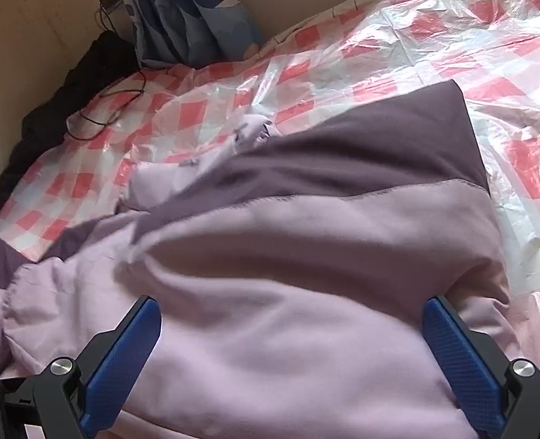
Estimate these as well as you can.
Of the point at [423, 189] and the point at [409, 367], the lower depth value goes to the point at [409, 367].
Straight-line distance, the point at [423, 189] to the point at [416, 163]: 2 cm.
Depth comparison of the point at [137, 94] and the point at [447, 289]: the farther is the point at [137, 94].
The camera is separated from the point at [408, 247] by 12 cm.
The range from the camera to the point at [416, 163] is 15 cm.
